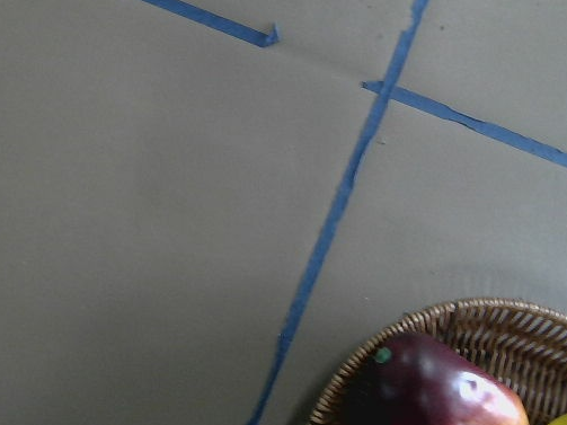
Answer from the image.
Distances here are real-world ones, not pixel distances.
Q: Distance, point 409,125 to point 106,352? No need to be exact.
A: Around 27 centimetres.
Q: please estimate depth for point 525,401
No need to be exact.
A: Around 35 centimetres.
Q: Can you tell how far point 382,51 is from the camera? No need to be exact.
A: Around 38 centimetres.
